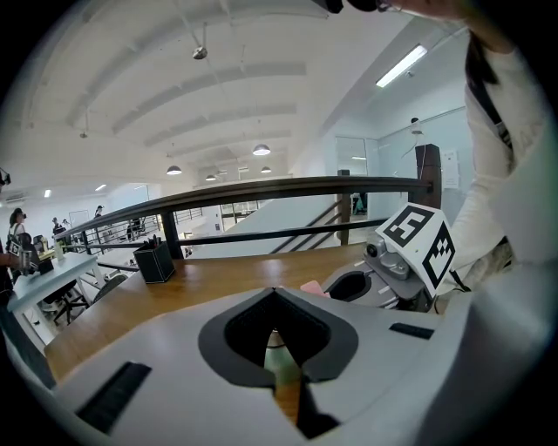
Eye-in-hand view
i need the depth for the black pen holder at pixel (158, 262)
about 0.33 m

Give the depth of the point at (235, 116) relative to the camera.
about 3.46 m

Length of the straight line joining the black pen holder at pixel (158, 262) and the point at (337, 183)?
about 0.75 m

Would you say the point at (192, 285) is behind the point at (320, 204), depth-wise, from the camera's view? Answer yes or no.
no

